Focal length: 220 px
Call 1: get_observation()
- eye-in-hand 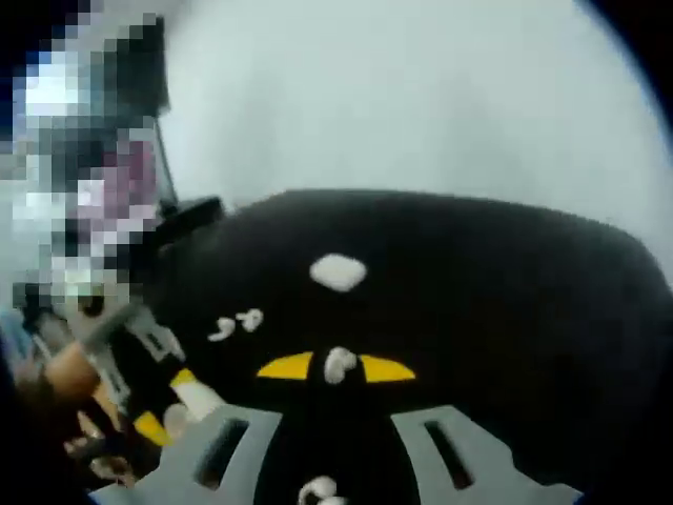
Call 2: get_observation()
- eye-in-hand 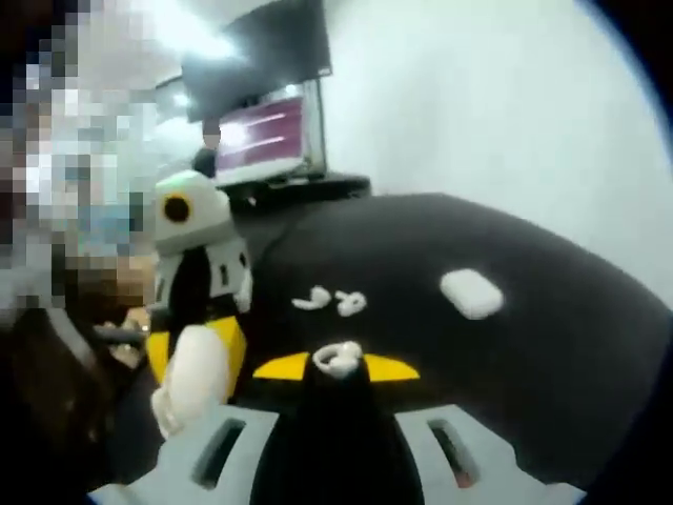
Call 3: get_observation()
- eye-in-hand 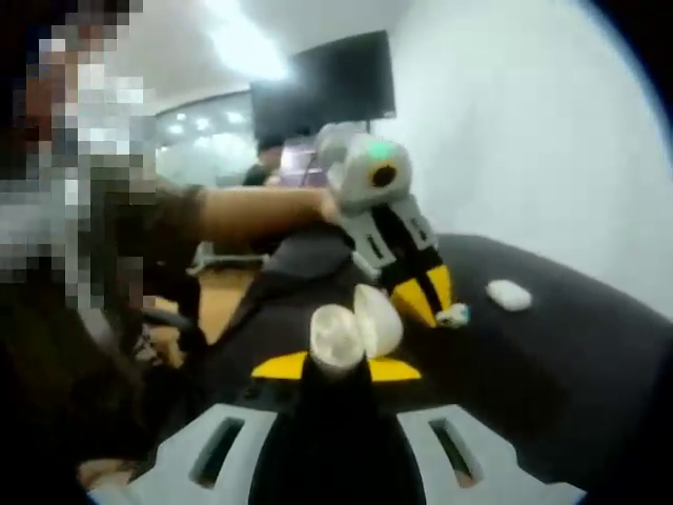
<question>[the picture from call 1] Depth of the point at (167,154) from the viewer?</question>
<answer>137.8 centimeters.</answer>
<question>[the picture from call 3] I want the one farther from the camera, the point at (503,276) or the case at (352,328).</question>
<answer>The point at (503,276).</answer>
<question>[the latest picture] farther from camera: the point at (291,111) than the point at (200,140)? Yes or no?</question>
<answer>No.</answer>
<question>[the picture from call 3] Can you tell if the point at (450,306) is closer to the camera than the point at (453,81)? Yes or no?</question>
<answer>Yes.</answer>
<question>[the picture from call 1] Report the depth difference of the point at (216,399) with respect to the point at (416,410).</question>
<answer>4.5 centimeters.</answer>
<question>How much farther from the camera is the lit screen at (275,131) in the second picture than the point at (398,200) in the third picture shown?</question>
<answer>39.6 centimeters.</answer>
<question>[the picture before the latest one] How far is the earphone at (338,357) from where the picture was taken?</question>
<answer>11.0 centimeters.</answer>
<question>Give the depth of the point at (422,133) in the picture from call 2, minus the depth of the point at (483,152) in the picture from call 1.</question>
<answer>34.2 centimeters.</answer>
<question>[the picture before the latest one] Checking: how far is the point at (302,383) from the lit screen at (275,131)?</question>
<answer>71.9 centimeters.</answer>
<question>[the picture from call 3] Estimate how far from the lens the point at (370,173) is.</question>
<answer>17.3 centimeters.</answer>
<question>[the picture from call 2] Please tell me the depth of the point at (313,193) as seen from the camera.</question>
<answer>125.4 centimeters.</answer>
